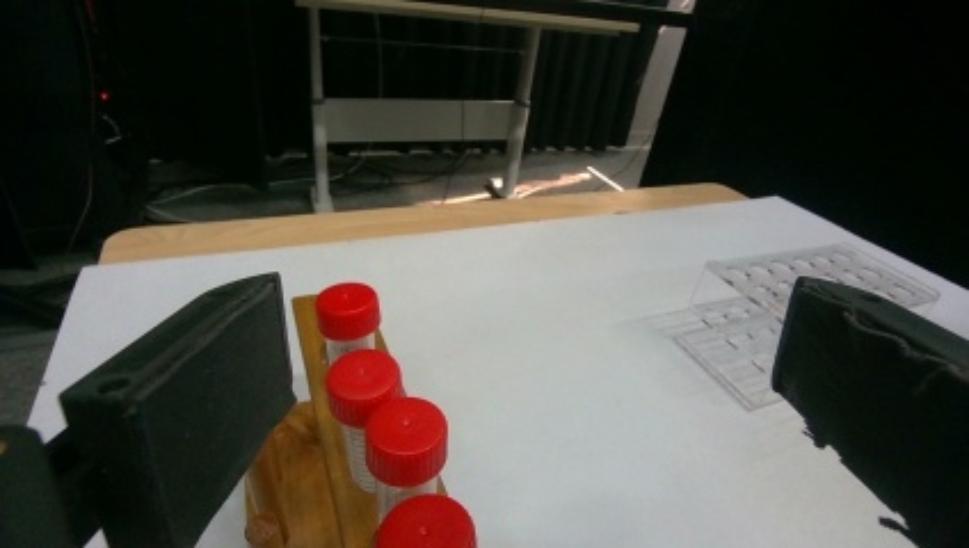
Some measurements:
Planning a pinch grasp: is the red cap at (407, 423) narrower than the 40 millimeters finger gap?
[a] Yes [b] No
[a]
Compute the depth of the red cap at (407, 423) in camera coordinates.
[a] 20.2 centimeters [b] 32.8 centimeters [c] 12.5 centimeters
[c]
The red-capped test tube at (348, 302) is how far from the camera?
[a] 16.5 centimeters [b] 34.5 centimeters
[a]
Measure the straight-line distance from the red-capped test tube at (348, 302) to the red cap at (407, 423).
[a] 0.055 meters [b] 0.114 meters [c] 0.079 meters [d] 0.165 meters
[a]
